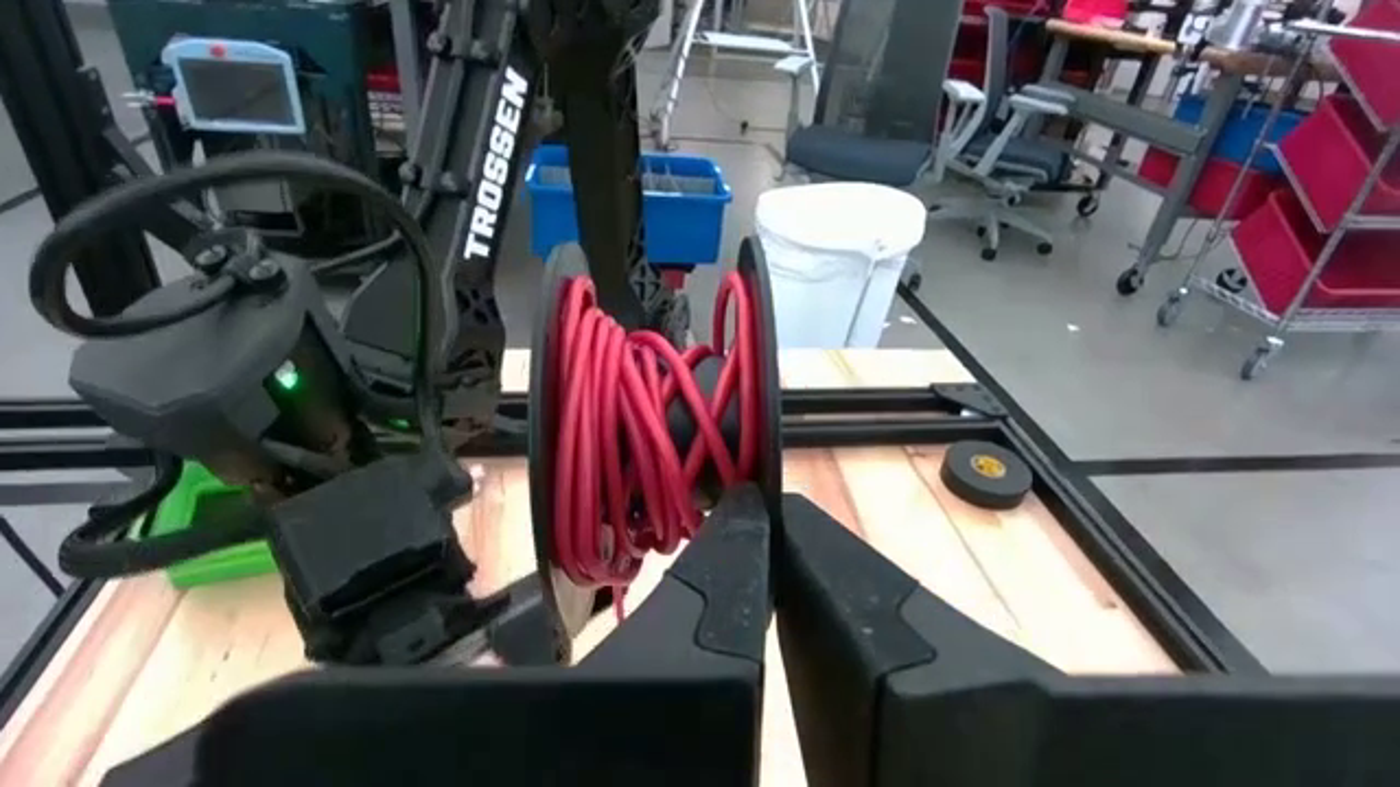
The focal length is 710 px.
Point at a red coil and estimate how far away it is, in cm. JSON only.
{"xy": [620, 370], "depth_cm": 12.1}
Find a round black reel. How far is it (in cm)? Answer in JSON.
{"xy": [576, 602], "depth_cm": 12.5}
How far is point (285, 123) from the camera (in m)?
2.003
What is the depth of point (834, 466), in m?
0.644
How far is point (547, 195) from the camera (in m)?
1.743
